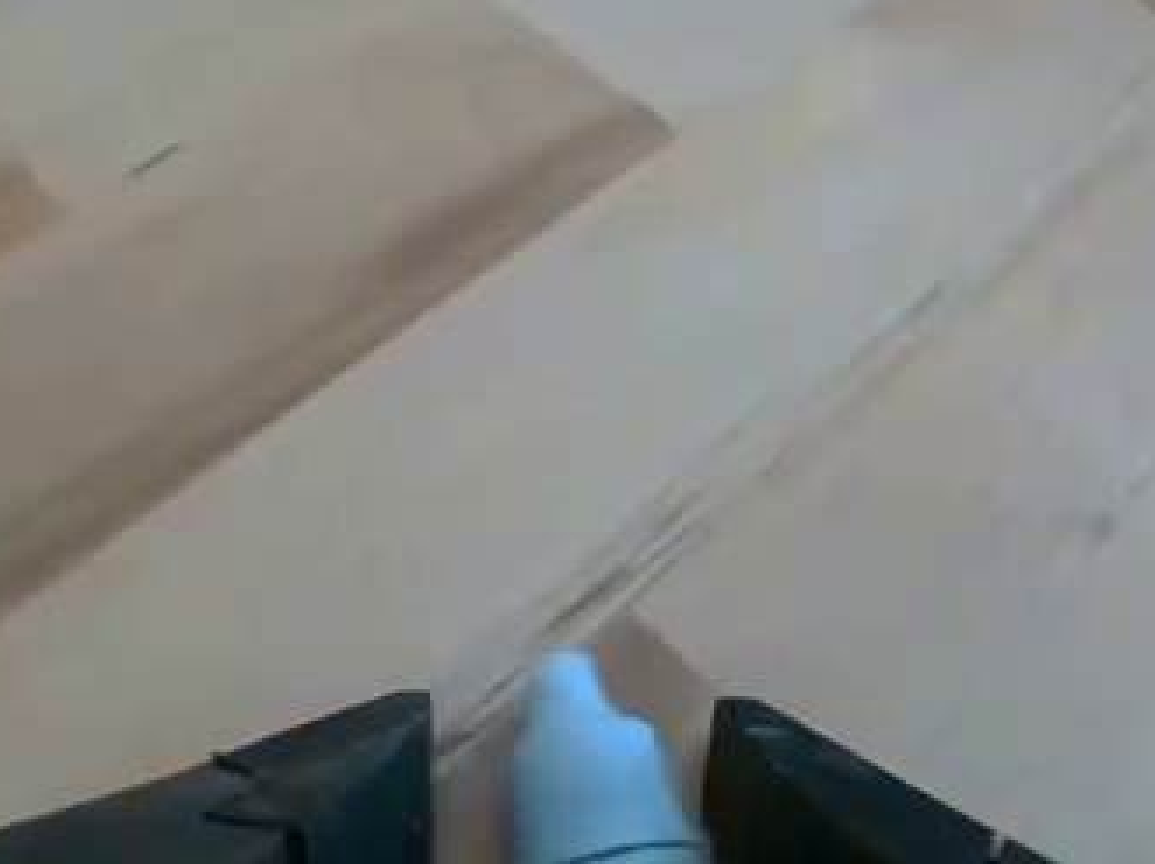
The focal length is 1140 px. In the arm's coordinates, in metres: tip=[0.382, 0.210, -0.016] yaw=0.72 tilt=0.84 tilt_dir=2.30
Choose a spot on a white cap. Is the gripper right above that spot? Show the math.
White cap: at (603, 827)
Going straight down, the gripper lands at: (588, 741)
Gap right in the picture ≈ -0.001 m
Gap up in the picture ≈ -0.014 m
Picture right, in the arm's axes = (cos(yaw), sin(yaw)) = (cos(0.72), sin(0.72)) = (0.752, 0.659)
Picture up, in the arm's axes = (-sin(yaw), cos(yaw)) = (-0.659, 0.752)
Move = gap right * picture right + gap up * picture up = -0.001 * (0.752, 0.659) + (-0.014) * (-0.659, 0.752) = (0.008, -0.011) m
New position = tip + move = (0.382, 0.210) + (0.008, -0.011) = (0.390, 0.199) m
Distance to move = sqrt(0.008^2 + (-0.011)^2) = 0.014 m
Lined up (within 0.02 m)? 0.014 < 0.02, so yes
